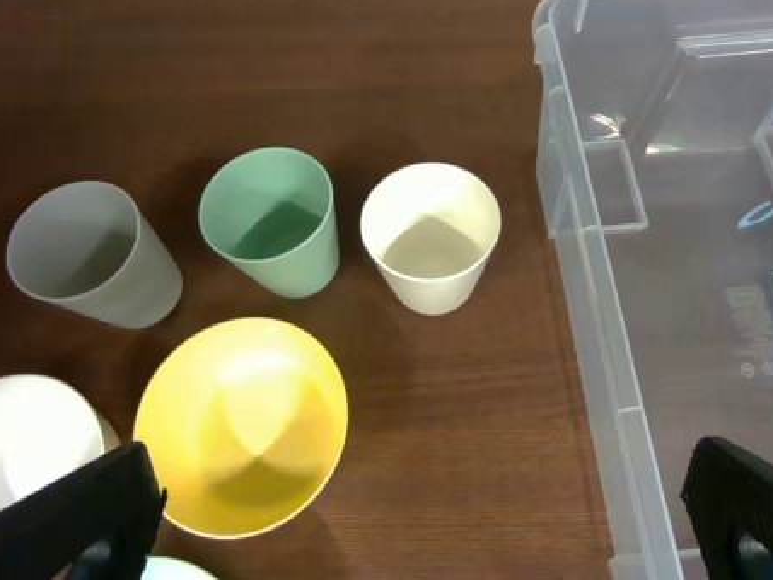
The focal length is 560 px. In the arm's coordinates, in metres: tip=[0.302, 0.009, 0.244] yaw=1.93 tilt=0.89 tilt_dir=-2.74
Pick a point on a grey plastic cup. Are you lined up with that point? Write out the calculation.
Grey plastic cup: pixel (91, 265)
Going straight down, the gripper lands at: (444, 514)
Gap right in the image: about -0.231 m
Gap up in the image: about 0.145 m
Image right, in the arm's axes = (cos(yaw), sin(yaw)) = (cos(1.93), sin(1.93)) = (-0.352, 0.936)
Image up, in the arm's axes = (-sin(yaw), cos(yaw)) = (-0.936, -0.352)
Move = gap right * image right + gap up * image up = -0.231 * (-0.352, 0.936) + 0.145 * (-0.936, -0.352) = (-0.054, -0.267) m
Target = tip + move = (0.302, 0.009) + (-0.054, -0.267) = (0.248, -0.258) m
Length of the move = sqrt((-0.054)^2 + (-0.267)^2) = 0.272 m
Lined up (within 0.02 m)? 0.272 >= 0.02, so no
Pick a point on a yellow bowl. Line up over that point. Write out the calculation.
Yellow bowl: pixel (243, 408)
Going straight down, the gripper lands at: (444, 514)
Gap right in the image: about -0.127 m
Gap up in the image: about 0.060 m
Image right, in the arm's axes = (cos(yaw), sin(yaw)) = (cos(1.93), sin(1.93)) = (-0.352, 0.936)
Image up, in the arm's axes = (-sin(yaw), cos(yaw)) = (-0.936, -0.352)
Move = gap right * image right + gap up * image up = -0.127 * (-0.352, 0.936) + 0.060 * (-0.936, -0.352) = (-0.011, -0.140) m
Target = tip + move = (0.302, 0.009) + (-0.011, -0.140) = (0.291, -0.131) m
Length of the move = sqrt((-0.011)^2 + (-0.140)^2) = 0.140 m
Already lined up (within 0.02 m)? 0.140 >= 0.02, so no
